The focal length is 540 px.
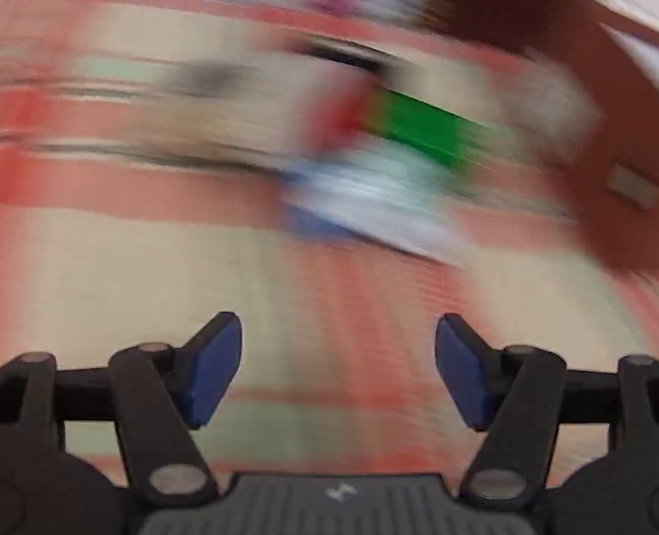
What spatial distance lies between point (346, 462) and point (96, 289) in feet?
0.34

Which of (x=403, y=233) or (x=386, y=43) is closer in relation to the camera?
(x=403, y=233)

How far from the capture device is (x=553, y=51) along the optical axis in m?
0.34

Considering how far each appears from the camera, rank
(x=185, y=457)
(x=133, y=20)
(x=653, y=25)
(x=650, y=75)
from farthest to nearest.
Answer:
(x=653, y=25) > (x=133, y=20) > (x=650, y=75) > (x=185, y=457)

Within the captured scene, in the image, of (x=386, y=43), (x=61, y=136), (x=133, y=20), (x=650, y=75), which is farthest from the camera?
(x=386, y=43)

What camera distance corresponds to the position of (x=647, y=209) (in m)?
0.27

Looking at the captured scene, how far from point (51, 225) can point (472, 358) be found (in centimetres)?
16.5

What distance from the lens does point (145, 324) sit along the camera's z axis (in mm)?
180

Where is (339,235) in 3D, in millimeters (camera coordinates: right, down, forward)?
(4, -14, 234)

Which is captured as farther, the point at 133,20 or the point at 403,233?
the point at 133,20

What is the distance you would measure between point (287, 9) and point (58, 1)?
0.18 meters

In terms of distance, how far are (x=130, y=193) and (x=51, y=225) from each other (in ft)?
0.13

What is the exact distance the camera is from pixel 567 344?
0.24 m

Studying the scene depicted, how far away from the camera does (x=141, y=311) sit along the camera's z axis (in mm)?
183

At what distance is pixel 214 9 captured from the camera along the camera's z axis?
1.131 ft

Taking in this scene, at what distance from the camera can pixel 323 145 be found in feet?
0.77

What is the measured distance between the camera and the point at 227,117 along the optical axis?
0.703 ft

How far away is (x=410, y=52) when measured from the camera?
389 mm

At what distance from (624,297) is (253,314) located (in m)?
0.21

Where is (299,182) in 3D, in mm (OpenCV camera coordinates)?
(-13, -37, 236)

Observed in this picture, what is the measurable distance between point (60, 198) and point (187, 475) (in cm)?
17.3

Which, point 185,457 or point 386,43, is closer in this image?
point 185,457

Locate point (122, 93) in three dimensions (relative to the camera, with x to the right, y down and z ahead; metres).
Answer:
(-0.107, -0.087, 0.253)
